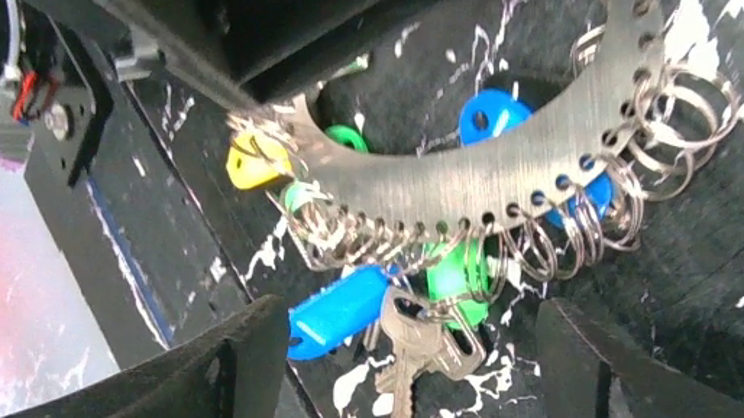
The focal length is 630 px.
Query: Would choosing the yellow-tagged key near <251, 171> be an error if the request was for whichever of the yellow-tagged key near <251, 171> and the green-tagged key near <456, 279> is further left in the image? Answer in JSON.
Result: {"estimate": "no"}
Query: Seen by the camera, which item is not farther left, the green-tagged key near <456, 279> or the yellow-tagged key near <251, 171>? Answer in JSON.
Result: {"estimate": "the green-tagged key"}
